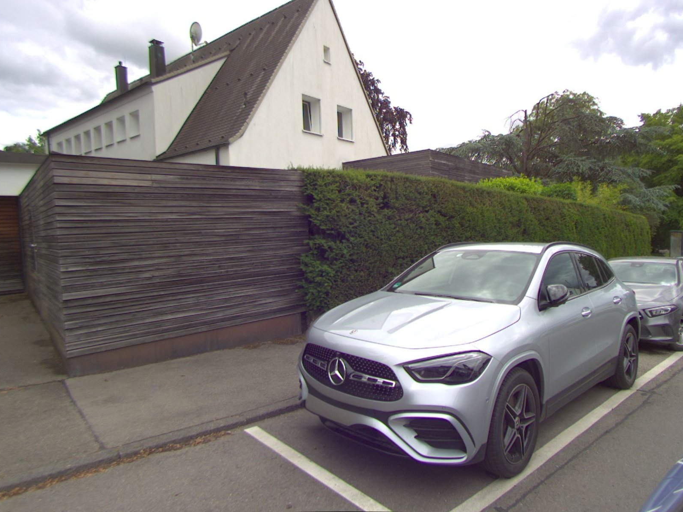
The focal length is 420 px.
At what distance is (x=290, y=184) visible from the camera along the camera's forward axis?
626cm

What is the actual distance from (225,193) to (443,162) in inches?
447

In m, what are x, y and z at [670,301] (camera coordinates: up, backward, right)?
(-0.66, -6.31, 4.98)

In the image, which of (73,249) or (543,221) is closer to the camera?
(73,249)

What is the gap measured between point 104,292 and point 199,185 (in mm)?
1616

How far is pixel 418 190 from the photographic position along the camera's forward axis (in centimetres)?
753

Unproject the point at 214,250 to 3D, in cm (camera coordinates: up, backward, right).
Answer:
(7, -552, -164)

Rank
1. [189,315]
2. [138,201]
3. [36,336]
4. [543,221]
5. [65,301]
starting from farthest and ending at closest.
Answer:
1. [543,221]
2. [36,336]
3. [189,315]
4. [138,201]
5. [65,301]

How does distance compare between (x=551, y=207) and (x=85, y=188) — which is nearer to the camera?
(x=85, y=188)

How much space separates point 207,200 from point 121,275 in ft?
4.33

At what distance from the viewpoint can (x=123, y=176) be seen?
481 centimetres

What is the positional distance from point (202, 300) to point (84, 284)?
4.37ft

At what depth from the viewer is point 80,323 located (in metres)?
4.60

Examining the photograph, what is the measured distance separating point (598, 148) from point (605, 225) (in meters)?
13.7

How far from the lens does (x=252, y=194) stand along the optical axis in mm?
5853

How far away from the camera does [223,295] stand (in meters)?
5.65

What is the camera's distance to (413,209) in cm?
749

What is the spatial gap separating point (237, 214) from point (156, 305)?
4.90ft

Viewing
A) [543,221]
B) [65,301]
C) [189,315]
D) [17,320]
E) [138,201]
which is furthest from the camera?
[543,221]

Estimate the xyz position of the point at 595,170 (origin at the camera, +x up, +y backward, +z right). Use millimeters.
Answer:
(4627, -23587, 14389)

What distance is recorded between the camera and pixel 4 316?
6777 millimetres

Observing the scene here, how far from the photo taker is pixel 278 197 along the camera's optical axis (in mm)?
6140

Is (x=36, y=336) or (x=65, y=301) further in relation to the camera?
(x=36, y=336)
